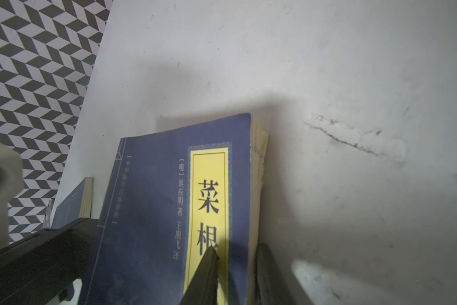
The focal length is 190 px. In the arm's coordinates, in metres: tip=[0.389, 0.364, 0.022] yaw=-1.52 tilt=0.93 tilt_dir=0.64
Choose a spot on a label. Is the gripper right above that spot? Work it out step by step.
Label: at (208, 179)
Spot straight below the gripper: (216, 253)
Offset right in the picture ~ -0.005 m
Offset up in the picture ~ 0.035 m
Picture right, in the arm's axes = (cos(yaw), sin(yaw)) = (cos(-1.52), sin(-1.52)) = (0.051, -0.999)
Picture up, in the arm's axes = (-sin(yaw), cos(yaw)) = (0.999, 0.051)
Move = offset right * picture right + offset up * picture up = -0.005 * (0.051, -0.999) + 0.035 * (0.999, 0.051) = (0.035, 0.007) m
Goal = tip + move = (0.389, 0.364) + (0.035, 0.007) = (0.424, 0.371) m
Distance to move = sqrt(0.035**2 + 0.007**2) = 0.036 m
Lined up (within 0.02 m)? 0.036 >= 0.02, so no
